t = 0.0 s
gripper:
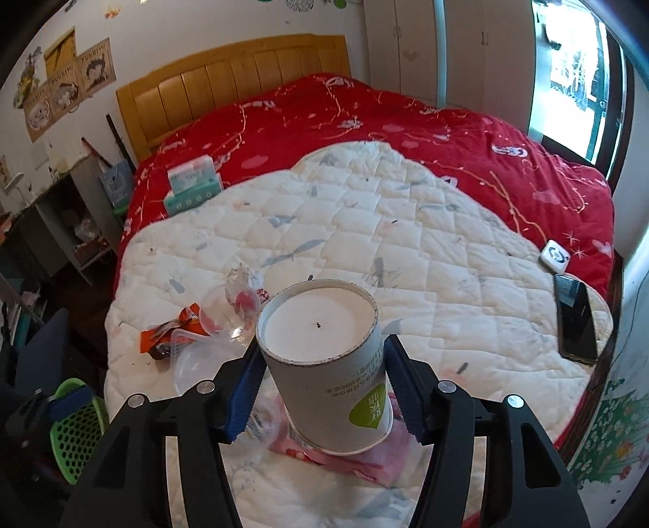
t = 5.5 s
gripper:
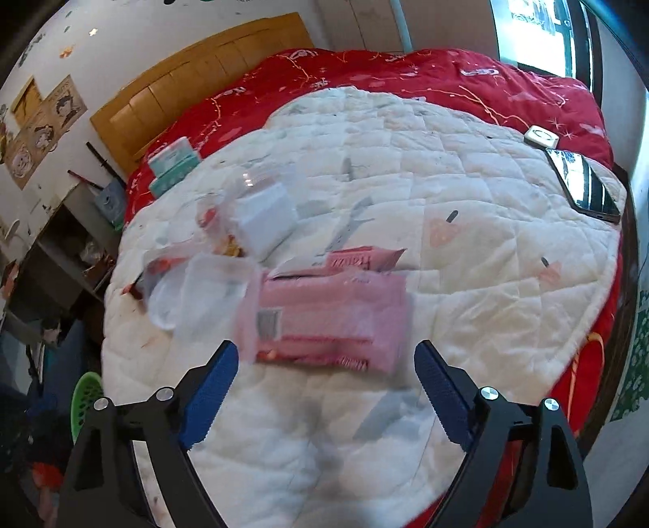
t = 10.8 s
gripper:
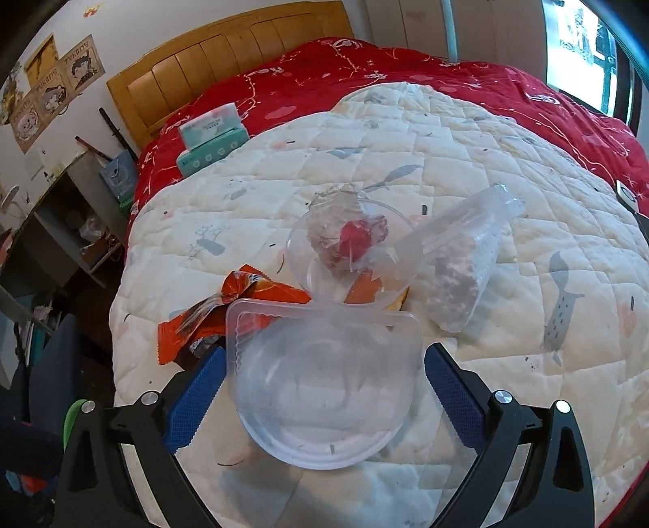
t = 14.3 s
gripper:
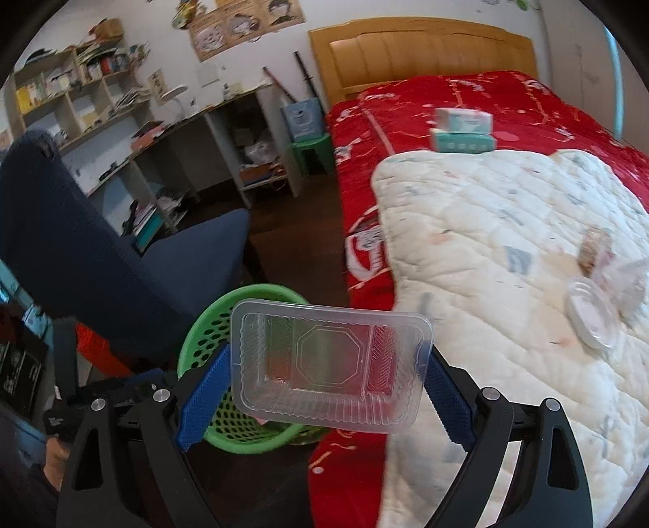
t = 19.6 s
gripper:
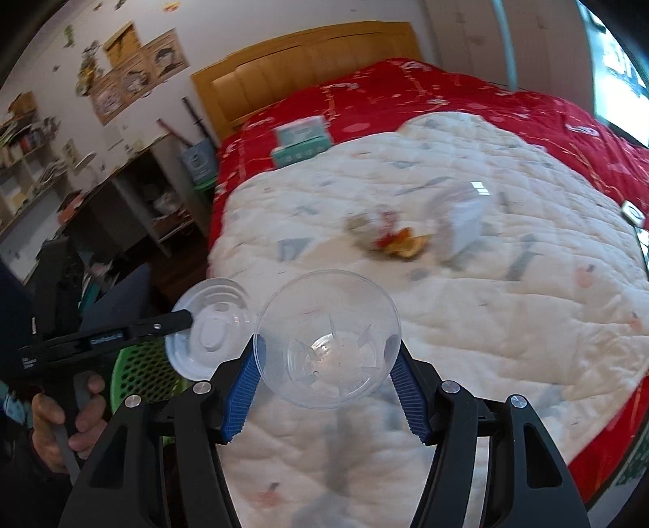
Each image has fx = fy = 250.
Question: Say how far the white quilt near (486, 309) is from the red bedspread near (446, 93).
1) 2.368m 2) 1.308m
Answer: 2

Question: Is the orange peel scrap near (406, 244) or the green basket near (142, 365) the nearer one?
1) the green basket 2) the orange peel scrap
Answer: 2

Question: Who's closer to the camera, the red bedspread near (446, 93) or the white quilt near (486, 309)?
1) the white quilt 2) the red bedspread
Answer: 1

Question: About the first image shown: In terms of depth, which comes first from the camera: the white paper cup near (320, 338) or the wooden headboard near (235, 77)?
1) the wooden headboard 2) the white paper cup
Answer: 2

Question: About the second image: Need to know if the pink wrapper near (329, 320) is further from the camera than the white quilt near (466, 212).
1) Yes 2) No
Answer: 2

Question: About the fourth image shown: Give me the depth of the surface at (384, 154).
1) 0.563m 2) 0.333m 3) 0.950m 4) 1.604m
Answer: 1

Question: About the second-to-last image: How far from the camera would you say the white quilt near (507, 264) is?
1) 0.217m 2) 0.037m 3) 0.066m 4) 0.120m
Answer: 1

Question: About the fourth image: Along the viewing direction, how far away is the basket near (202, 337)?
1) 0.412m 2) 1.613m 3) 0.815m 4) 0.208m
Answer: 1

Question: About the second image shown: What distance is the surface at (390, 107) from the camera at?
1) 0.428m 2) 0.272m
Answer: 1

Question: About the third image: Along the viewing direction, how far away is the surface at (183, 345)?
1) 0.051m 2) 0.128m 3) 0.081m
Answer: 2

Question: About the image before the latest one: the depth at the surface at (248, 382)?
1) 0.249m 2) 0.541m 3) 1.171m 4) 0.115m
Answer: 4

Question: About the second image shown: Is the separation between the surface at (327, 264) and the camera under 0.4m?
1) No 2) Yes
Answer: 2

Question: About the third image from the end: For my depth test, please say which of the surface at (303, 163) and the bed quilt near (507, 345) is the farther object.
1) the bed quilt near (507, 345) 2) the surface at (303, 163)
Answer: 2

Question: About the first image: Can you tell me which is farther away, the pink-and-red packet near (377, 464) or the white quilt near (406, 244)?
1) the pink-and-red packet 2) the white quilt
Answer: 2

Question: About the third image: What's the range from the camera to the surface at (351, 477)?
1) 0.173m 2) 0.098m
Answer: 2

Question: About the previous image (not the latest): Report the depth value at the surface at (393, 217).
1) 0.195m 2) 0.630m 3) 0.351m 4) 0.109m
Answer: 3

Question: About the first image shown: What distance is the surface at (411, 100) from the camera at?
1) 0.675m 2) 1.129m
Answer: 2

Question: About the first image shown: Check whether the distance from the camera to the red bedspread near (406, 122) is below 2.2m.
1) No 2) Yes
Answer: 2

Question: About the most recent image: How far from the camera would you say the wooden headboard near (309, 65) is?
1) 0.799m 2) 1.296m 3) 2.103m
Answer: 2

